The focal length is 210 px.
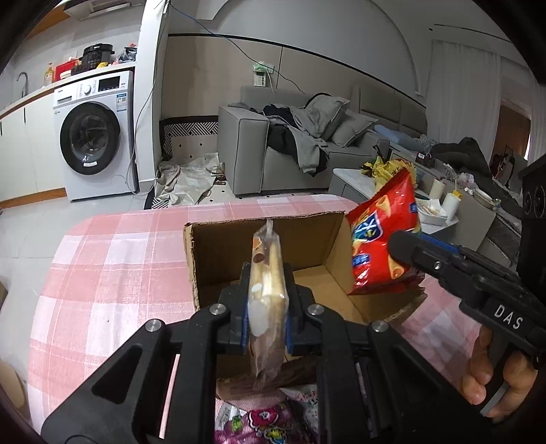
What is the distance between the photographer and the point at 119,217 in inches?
17.65

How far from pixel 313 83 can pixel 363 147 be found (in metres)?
1.11

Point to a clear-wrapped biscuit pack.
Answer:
[268, 290]

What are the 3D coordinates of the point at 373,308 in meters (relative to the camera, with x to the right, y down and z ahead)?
(0.169, 0.151, 0.282)

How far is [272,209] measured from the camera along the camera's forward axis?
0.59 m

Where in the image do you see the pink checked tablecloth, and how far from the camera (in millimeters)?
(113, 260), 334 millimeters

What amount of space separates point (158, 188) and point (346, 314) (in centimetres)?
183.3

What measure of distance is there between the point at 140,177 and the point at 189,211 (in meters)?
1.50

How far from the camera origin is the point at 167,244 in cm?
40.6

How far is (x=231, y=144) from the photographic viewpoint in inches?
68.53

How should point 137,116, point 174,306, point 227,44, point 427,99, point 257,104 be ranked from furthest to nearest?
point 427,99
point 257,104
point 227,44
point 137,116
point 174,306

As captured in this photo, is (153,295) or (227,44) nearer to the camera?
(153,295)

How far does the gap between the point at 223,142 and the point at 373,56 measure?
293.1 centimetres

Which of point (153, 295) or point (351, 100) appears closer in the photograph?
point (153, 295)

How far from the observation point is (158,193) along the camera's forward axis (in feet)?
5.53

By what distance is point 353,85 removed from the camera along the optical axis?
103.35 inches

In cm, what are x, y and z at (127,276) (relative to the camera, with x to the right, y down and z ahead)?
(-25.6, 11.4, 31.1)

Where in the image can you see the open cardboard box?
(307, 244)

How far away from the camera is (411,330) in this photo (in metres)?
0.28

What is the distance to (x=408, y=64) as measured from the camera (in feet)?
8.80
